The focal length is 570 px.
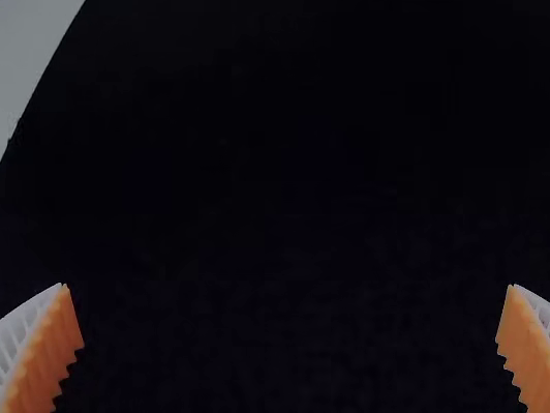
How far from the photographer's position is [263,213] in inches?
11.52

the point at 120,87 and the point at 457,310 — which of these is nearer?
the point at 457,310

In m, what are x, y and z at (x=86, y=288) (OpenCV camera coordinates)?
(-0.101, 0.043, 0.286)

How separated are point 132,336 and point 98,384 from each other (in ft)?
0.099

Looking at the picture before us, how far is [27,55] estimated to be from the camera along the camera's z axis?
504 mm

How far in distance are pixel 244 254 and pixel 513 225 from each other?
0.133 meters

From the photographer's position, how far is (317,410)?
219 millimetres

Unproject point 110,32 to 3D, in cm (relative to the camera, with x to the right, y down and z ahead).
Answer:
(-14.7, -15.4, 46.5)

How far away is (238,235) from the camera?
28.7 cm

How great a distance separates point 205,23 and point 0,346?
1.255 ft

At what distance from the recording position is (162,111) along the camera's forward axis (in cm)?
36.8

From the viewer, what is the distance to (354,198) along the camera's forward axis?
28.6cm

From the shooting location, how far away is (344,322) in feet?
0.799

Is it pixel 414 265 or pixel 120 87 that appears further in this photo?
pixel 120 87

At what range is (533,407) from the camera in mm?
97

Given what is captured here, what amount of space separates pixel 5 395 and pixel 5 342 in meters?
0.014

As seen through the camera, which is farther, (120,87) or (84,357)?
(120,87)

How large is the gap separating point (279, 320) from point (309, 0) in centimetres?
27.4

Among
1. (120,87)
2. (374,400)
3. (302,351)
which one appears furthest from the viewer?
(120,87)

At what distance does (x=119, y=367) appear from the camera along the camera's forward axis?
251 millimetres

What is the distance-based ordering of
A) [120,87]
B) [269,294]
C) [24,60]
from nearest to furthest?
[269,294] < [120,87] < [24,60]

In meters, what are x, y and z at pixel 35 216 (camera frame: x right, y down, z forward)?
(-0.152, 0.006, 0.331)
